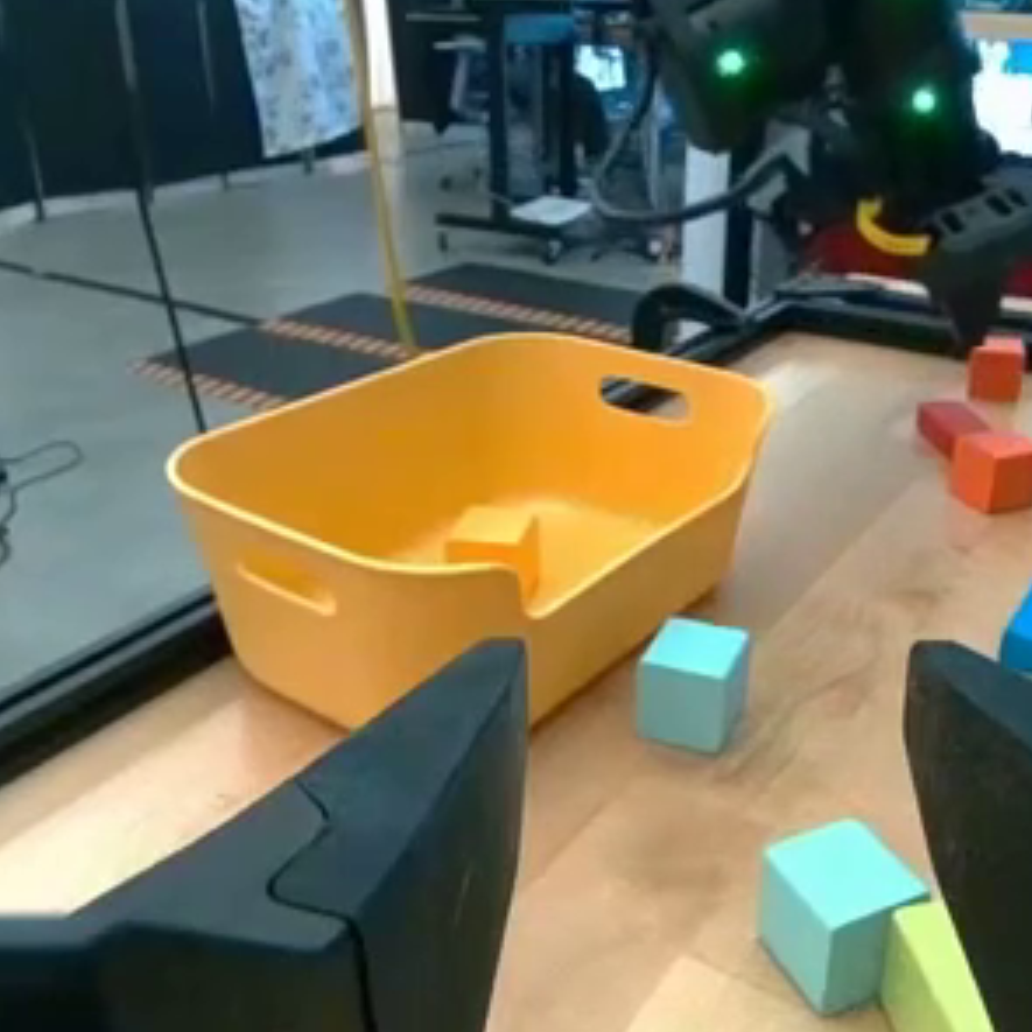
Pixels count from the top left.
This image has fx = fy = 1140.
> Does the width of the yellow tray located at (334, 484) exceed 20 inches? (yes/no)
no
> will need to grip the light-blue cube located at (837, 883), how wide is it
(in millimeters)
I'd put it at 36 millimeters.
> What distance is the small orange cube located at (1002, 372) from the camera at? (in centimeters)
Looks like 66 centimeters.
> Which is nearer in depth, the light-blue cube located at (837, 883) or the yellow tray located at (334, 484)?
The light-blue cube is closer.
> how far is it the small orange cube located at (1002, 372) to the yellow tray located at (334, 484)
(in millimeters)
Around 408 millimeters.
